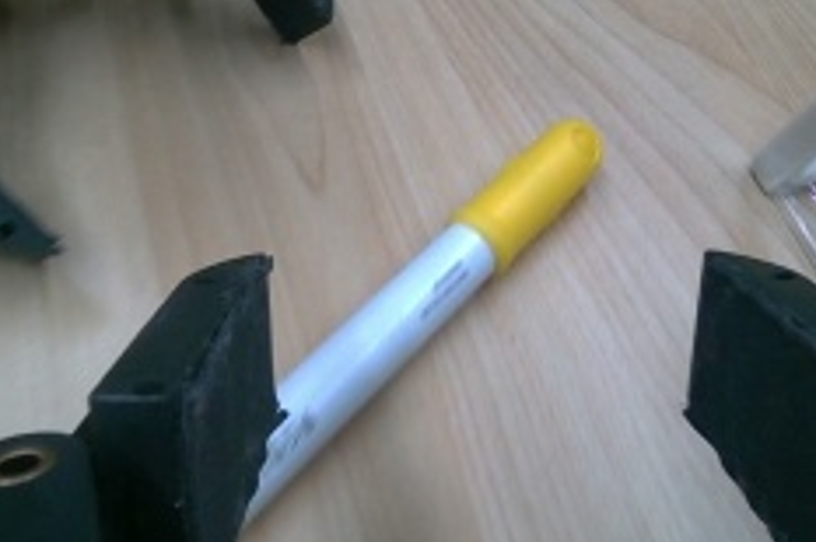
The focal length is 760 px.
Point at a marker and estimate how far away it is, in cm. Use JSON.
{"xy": [499, 222], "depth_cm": 16.9}
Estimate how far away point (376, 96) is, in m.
0.210
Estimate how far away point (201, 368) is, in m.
0.073
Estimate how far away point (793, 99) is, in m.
0.217
